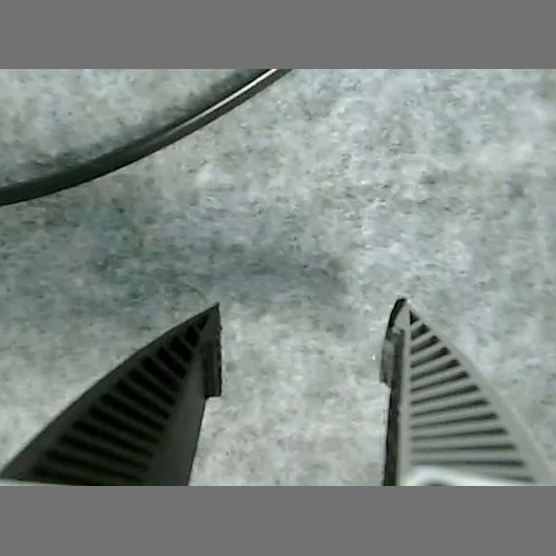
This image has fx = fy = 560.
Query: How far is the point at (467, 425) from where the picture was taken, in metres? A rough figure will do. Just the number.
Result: 0.09
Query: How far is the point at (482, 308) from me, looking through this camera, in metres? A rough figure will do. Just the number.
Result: 0.14
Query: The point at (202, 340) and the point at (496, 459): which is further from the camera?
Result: point at (202, 340)
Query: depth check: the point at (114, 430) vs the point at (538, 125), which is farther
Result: point at (538, 125)
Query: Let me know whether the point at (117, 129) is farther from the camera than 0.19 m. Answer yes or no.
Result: No.
